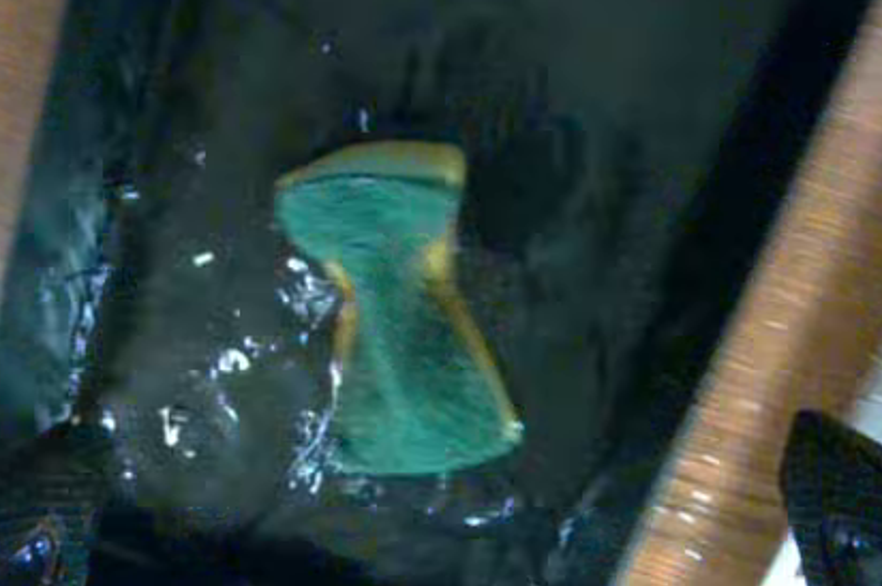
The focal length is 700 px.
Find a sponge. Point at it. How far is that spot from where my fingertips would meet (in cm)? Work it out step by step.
Where the fingertips would meet: pixel (440, 454), depth ≈ 9.5 cm
Sponge: pixel (392, 326), depth ≈ 19.2 cm
Ahead = object depth - fingertip depth = 19.2 - 9.5 = 9.7 cm
Right of the fingertips ≈ -1.4 cm
Down from the fingertips ≈ -0.1 cm
Distance = sqrt(ahead^2 + right^2 + down^2) = sqrt(9.7^2 + (-1.4)^2 + (-0.1)^2) = 9.8 cm
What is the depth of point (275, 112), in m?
0.216
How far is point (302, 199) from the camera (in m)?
0.187
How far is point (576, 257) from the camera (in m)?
0.216
